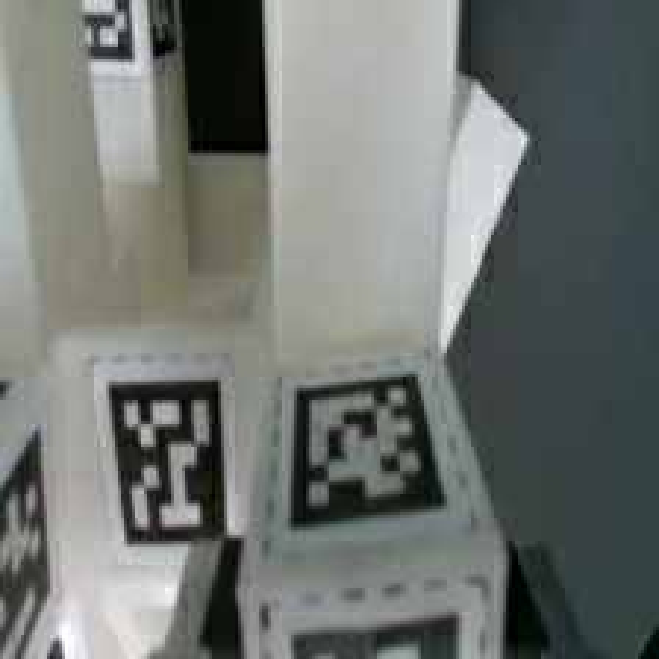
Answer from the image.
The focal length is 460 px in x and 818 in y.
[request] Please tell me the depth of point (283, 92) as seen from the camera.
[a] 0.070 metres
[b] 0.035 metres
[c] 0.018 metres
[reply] a
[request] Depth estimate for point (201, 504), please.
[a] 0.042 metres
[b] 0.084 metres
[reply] b
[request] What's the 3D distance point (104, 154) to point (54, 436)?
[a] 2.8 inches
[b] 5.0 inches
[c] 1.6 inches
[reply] a
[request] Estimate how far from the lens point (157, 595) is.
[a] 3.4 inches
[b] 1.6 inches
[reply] a
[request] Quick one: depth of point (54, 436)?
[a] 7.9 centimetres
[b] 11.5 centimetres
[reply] a
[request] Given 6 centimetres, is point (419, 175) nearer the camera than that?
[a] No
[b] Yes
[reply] a
